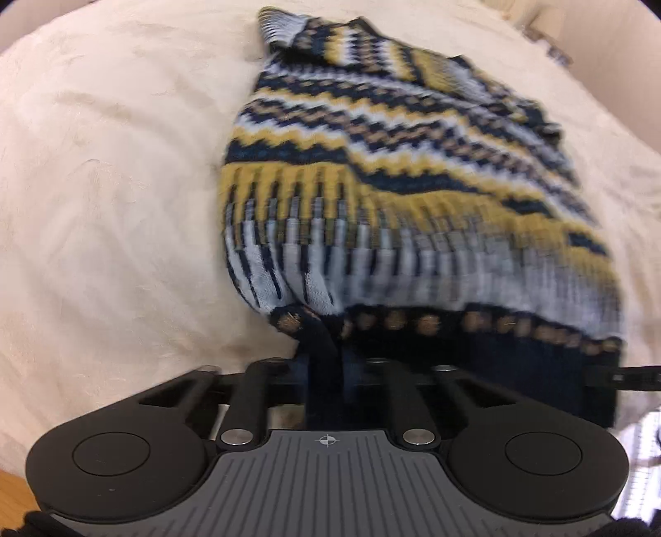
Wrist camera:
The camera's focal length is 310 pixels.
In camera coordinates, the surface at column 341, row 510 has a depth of 4.2 centimetres.
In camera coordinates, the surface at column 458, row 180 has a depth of 19.9 centimetres.
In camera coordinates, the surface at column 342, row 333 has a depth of 13.8 centimetres.
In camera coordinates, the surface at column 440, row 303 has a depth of 15.4 centimetres.
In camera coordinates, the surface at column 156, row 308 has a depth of 13.6 centimetres.
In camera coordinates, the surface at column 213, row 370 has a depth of 9.0 centimetres.
